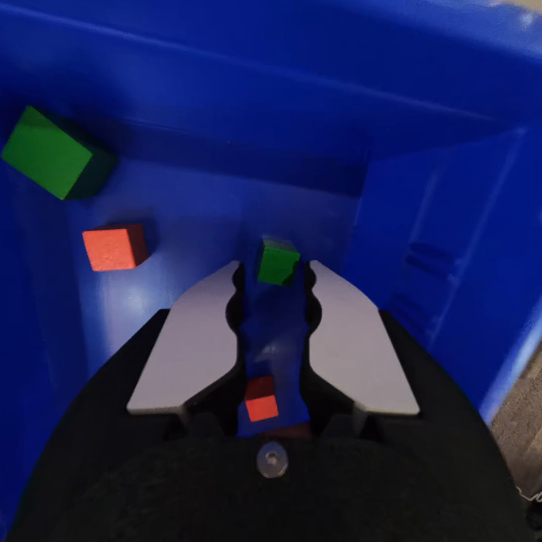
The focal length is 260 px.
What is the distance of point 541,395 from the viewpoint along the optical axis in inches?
52.27

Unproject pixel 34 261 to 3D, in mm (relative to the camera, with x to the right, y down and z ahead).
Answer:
(-131, -5, 144)

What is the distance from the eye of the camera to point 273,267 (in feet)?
0.453

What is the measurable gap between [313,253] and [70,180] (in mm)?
126

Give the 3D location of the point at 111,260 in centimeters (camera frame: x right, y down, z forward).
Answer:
(-8.0, -0.5, 13.0)

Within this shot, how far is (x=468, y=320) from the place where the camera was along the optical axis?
8.9 centimetres

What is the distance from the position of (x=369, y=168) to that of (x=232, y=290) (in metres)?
0.106

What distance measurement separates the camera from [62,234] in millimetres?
143

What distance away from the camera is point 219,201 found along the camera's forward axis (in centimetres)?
14.6

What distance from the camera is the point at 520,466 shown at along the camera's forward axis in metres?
1.533

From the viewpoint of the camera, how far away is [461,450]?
5.2cm

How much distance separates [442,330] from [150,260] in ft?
0.495

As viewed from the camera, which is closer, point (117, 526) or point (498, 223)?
point (117, 526)

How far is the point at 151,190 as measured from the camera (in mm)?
141

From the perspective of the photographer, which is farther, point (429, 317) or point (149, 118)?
point (149, 118)

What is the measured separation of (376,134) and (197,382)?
10.9 centimetres

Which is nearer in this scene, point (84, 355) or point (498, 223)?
point (498, 223)
